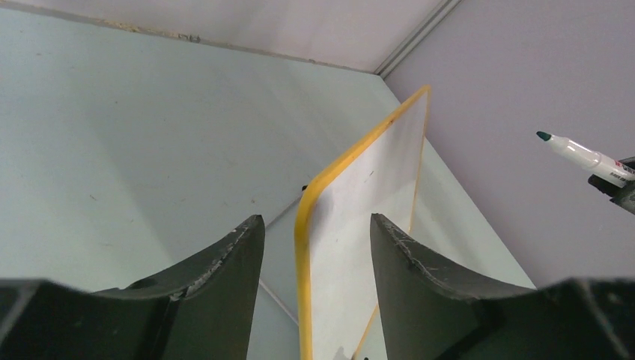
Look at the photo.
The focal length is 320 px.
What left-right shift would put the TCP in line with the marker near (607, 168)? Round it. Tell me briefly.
Best guess: 6 inches to the right.
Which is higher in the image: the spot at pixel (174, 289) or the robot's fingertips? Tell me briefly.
In the image, the robot's fingertips appear higher than the spot at pixel (174, 289).
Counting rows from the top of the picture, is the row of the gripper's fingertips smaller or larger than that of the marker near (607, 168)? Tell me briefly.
The row number is larger for the gripper's fingertips.
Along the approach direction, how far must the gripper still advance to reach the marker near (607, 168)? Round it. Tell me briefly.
About 1 inch, forward only.
